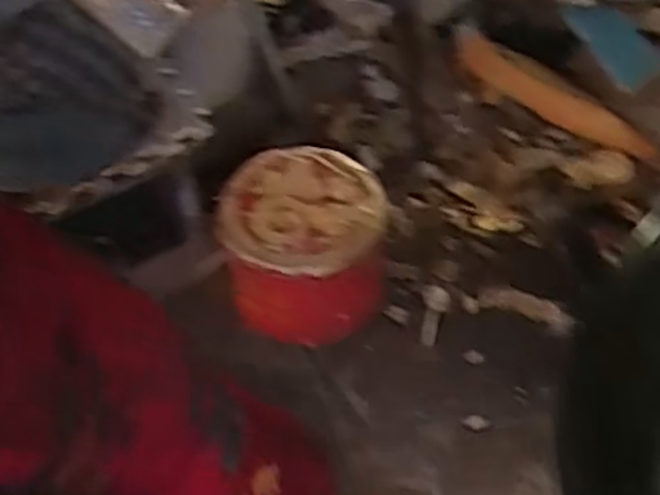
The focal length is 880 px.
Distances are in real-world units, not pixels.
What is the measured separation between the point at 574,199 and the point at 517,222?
128 millimetres

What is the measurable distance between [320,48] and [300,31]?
0.06 metres

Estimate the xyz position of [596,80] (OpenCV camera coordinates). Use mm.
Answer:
(563, -353, 1878)

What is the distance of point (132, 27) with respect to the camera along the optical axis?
129.1cm

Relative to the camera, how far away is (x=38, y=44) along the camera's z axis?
4.578 feet

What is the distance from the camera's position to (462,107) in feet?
6.89

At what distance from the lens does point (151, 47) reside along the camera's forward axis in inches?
51.93

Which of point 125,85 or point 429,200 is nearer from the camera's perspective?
point 125,85

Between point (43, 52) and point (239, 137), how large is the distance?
2.106ft

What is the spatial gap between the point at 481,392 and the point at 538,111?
685mm

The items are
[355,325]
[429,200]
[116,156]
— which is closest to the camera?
[116,156]

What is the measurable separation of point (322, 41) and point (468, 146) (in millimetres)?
430

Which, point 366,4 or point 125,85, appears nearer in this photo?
point 125,85

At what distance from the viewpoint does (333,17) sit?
2.08 metres

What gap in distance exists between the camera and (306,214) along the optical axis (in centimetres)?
158.5

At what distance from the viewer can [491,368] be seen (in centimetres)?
164.3

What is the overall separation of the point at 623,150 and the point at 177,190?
0.94 meters

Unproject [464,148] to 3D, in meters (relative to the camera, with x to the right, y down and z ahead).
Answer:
(0.307, -0.225, 2.018)

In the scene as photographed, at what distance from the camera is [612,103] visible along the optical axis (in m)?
1.89

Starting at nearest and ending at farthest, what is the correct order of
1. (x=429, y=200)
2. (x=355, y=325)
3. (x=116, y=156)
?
1. (x=116, y=156)
2. (x=355, y=325)
3. (x=429, y=200)

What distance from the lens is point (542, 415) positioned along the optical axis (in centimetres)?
157.4

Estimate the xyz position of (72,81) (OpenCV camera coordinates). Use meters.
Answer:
(-0.442, -0.285, 1.500)
